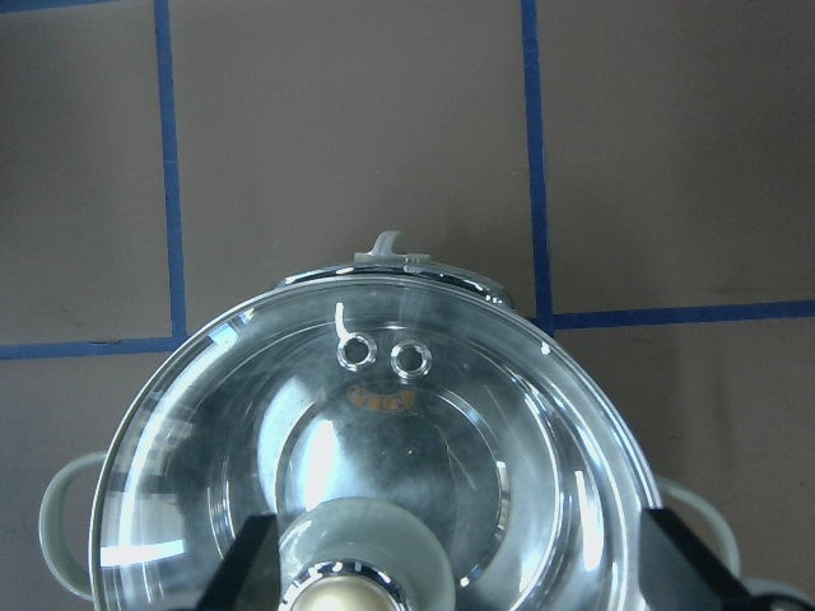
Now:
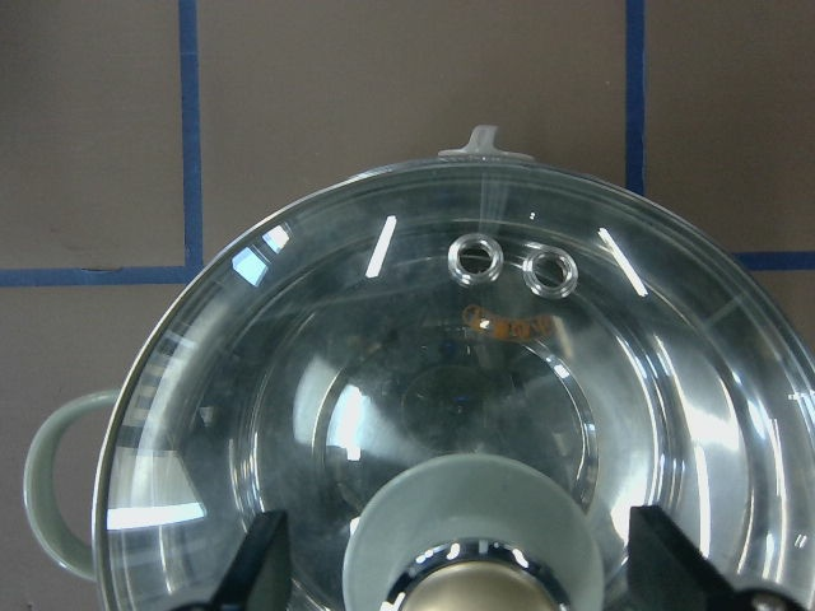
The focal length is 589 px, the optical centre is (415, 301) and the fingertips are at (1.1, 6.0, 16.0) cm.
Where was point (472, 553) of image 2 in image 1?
[350, 570]
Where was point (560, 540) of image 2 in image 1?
[418, 564]
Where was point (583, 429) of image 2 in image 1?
[496, 466]
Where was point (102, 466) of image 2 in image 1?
[95, 512]
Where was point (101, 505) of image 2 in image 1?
[95, 542]
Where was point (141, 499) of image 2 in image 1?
[128, 539]
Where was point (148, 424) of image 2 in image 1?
[132, 472]
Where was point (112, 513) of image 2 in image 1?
[104, 550]
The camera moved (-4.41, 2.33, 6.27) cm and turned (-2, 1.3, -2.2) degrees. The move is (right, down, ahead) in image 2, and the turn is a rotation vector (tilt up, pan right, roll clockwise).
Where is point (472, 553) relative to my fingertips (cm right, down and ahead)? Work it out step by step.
In image 1: (350, 570)
Lens distortion: small
With the camera's turn undone = (350, 570) rotated by (2, -1.3, 2.2) degrees = (328, 543)
Parallax in x = 328 - 472 = -144 px
Pixels from centre = 328 - 415 = -87 px
Depth = (focal length * move right - pixels from centre * move ahead) / parallax = (589 * (-4.41) - (-87) * 6.27) / (-144) = (-2597.49 - (-545.49)) / (-144) = -2052 / (-144) = 14.2 cm
Right of the camera = (x - centre x) * depth / focal length = (472 - 415) * 14.2 / 589 = 1.4 cm
Down from the camera = (y - centre y) * depth / focal length = (553 - 301) * 14.2 / 589 = 6.1 cm
From the fingertips = (right, down, depth) - fingertips = (1.4, 6.1, 14.2) - (1.1, 6.0, 16.0) = (0.3, 0.1, -1.8) cm
Between the fingers? yes
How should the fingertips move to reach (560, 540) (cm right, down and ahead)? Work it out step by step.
In image 1: (418, 564)
Lens distortion: small
With the camera's turn undone = (418, 564) rotated by (2, -1.3, 2.2) degrees = (395, 539)
Parallax in x = 395 - 560 = -165 px
Pixels from centre = 395 - 415 = -20 px
Depth = (focal length * move right - pixels from centre * move ahead) / parallax = (589 * (-4.41) - (-20) * 6.27) / (-165) = (-2597.49 - (-125.4)) / (-165) = -2472.09 / (-165) = 15.0 cm
Right of the camera = (x - centre x) * depth / focal length = (560 - 415) * 15.0 / 589 = 3.7 cm
Down from the camera = (y - centre y) * depth / focal length = (540 - 301) * 15.0 / 589 = 6.1 cm
From the fingertips = (right, down, depth) - fingertips = (3.7, 6.1, 15.0) - (1.1, 6.0, 16.0) = (2.6, 0.1, -1.0) cm
Between the fingers? maybe
